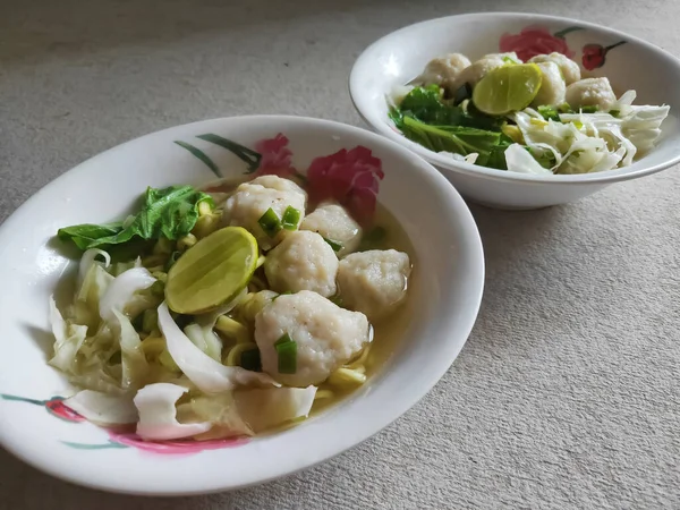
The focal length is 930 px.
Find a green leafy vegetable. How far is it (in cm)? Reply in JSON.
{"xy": [146, 221], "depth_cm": 38.8}
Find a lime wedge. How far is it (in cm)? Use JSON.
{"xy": [212, 271], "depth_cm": 36.2}
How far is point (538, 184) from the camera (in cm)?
40.4
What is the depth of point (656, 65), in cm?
49.8
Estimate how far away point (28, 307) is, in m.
0.354
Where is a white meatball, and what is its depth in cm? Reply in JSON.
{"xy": [309, 336], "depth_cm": 34.0}
